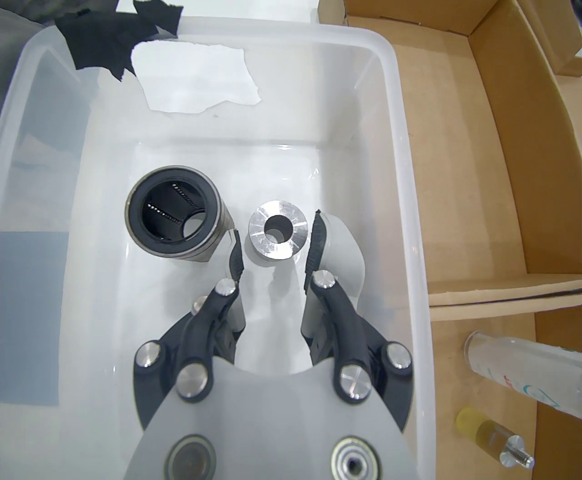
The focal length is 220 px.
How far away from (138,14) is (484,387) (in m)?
0.375

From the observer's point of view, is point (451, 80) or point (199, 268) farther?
point (451, 80)

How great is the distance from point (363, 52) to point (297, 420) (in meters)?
0.168

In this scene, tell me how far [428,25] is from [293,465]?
409 mm

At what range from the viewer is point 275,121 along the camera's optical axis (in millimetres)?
177

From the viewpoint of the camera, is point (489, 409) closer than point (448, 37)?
Yes

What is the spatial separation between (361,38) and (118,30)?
13.0cm

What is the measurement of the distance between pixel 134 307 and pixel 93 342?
0.042m

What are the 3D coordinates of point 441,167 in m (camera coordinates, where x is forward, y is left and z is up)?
(0.217, -0.161, 0.065)

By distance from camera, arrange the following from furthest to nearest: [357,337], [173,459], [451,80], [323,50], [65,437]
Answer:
[451,80]
[65,437]
[323,50]
[357,337]
[173,459]

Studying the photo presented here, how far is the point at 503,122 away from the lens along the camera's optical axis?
0.226 metres

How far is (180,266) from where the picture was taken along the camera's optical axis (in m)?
0.180

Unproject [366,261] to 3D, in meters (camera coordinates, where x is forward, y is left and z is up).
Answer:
(0.133, -0.050, -0.019)

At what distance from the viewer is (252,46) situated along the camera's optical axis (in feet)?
0.382

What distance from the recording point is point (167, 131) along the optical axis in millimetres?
184

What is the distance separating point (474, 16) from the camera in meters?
0.229

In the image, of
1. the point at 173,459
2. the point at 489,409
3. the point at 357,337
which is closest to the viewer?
the point at 173,459

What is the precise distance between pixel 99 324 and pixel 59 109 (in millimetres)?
155

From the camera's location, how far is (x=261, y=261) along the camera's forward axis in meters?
0.187

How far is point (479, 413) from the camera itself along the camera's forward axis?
6.63 inches

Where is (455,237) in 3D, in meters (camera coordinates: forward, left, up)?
(0.205, -0.167, -0.007)

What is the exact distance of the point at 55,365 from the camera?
0.510 ft

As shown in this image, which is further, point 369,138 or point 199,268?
point 199,268
